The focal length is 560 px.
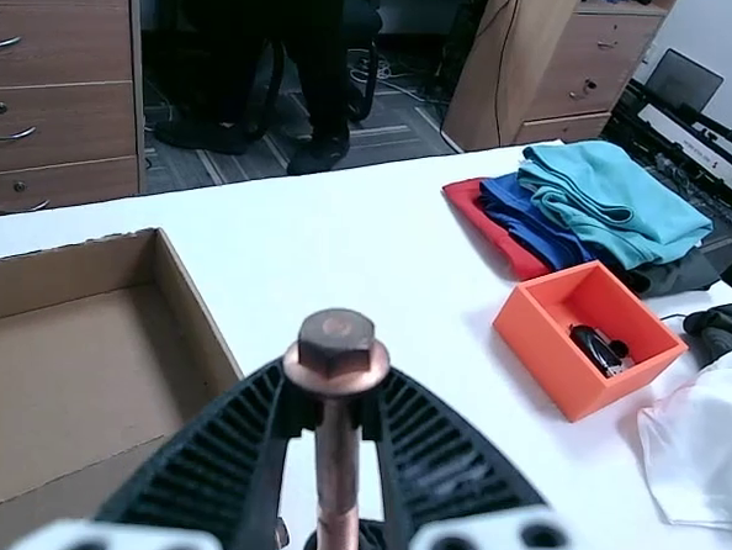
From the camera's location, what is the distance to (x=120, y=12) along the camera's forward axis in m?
0.969

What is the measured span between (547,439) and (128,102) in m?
1.022

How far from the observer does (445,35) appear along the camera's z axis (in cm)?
242.1

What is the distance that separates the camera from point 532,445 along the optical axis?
394 millimetres

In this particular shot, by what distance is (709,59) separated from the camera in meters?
2.268

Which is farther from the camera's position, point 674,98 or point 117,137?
point 674,98

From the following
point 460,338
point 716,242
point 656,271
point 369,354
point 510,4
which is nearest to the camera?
point 369,354

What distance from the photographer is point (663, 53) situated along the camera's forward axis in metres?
2.384

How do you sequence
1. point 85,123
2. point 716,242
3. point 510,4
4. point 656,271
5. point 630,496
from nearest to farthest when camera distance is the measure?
point 630,496 < point 656,271 < point 85,123 < point 510,4 < point 716,242

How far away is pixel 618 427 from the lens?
1.400ft

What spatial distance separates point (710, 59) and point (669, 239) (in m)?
2.215

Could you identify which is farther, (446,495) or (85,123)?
(85,123)

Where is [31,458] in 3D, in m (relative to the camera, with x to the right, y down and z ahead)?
(-0.183, 0.100, 0.305)

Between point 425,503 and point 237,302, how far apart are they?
0.351m

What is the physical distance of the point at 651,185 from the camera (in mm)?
587

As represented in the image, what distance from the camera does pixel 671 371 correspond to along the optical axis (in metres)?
0.488

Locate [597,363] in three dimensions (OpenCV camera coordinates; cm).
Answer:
(18.5, 7.1, 45.0)

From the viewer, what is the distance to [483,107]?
1.934 m

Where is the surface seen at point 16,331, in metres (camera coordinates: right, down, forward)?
(-0.222, 0.036, 0.353)

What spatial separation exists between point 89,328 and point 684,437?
423mm

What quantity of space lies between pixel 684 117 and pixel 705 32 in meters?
0.336

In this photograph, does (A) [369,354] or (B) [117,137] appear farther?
(B) [117,137]

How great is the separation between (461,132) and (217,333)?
72.65 inches
